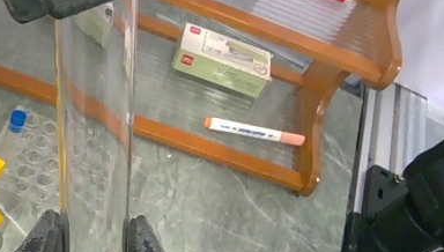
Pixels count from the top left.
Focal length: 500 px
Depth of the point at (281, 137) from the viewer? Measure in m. 0.592
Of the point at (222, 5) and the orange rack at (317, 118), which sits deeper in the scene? orange rack at (317, 118)
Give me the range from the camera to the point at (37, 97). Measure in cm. 49.7
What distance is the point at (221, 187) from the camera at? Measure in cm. 54.7
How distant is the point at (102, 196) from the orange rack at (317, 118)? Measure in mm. 512
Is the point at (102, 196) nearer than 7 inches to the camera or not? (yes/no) yes
